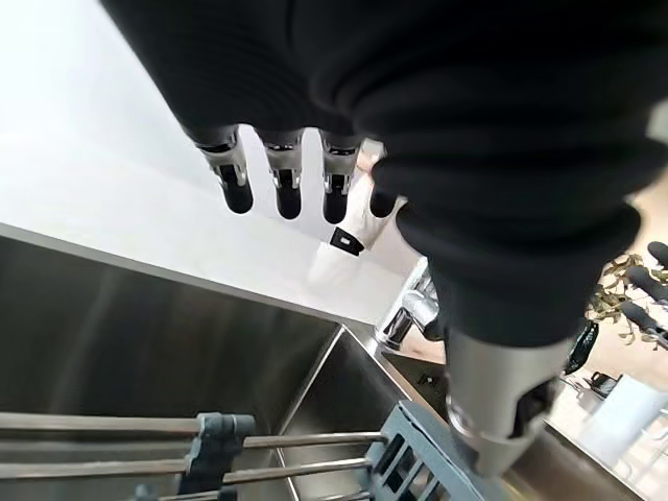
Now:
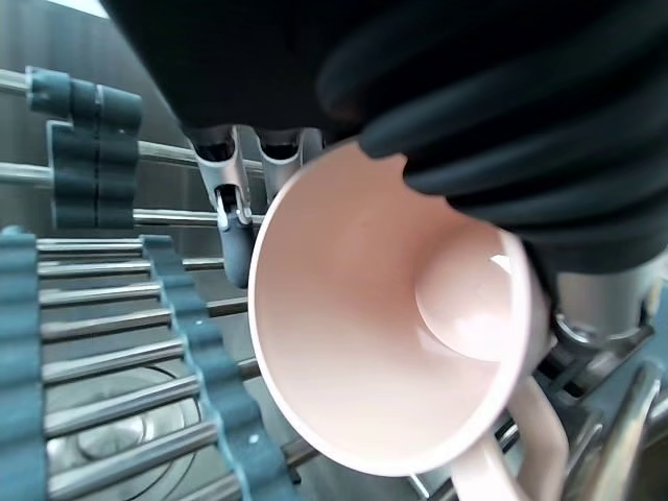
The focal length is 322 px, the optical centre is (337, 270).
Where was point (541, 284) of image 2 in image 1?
on the gripper
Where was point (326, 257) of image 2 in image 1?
out of view
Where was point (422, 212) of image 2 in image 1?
out of view
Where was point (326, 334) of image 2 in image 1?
out of view
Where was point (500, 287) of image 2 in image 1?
out of view
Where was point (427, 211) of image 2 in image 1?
out of view
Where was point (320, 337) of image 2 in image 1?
out of view
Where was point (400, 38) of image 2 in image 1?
on the gripper
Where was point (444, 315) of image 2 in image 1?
out of view
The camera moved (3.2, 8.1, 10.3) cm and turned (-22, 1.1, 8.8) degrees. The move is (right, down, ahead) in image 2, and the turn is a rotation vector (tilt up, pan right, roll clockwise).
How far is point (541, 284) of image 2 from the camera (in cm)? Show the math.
Match in image 1: it moves with the camera, so can't triangulate
Depth by eye ≈ 7.1 cm
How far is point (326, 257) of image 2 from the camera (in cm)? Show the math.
Match in image 1: out of view, so can't triangulate
Depth by eye ≈ 12.5 cm
